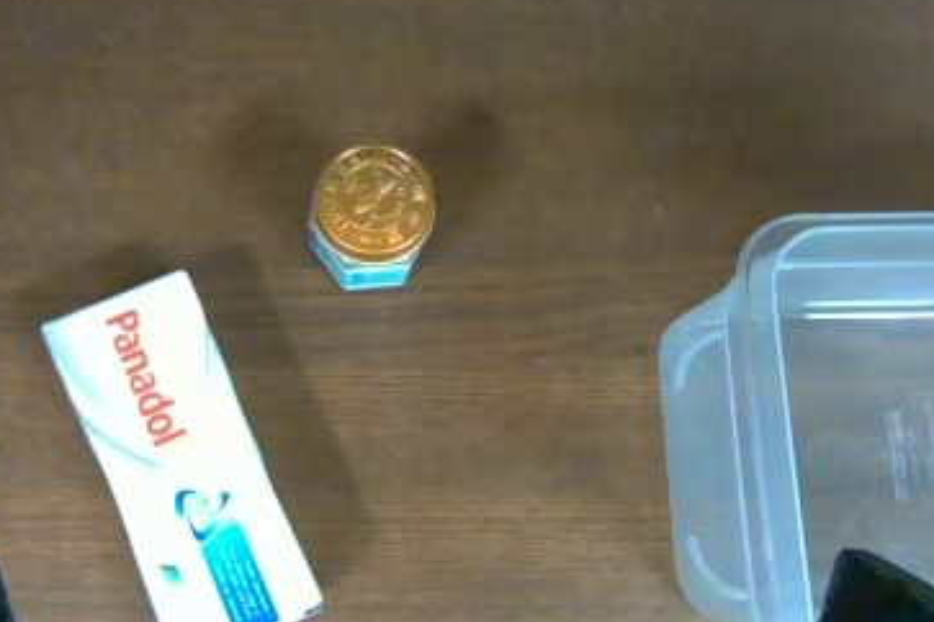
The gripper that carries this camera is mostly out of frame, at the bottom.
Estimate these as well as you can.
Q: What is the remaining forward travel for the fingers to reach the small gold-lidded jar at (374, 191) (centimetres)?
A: Still 19.0 cm.
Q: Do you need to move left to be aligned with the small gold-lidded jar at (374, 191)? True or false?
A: True.
